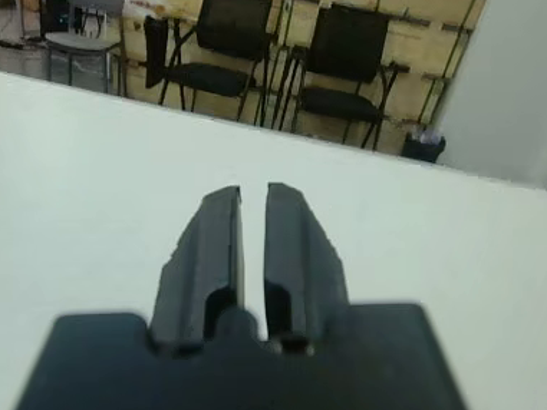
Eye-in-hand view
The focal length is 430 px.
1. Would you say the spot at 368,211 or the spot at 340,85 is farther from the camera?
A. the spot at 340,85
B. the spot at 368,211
A. the spot at 340,85
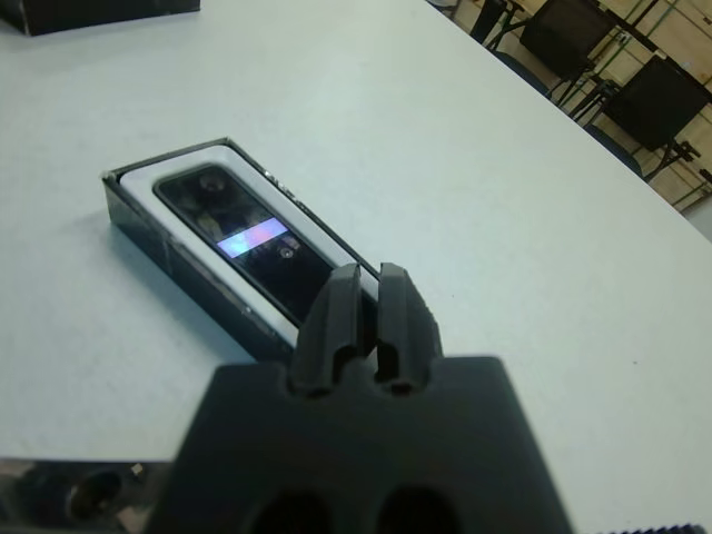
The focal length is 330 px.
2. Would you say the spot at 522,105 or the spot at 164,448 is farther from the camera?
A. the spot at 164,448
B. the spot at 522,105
B. the spot at 522,105
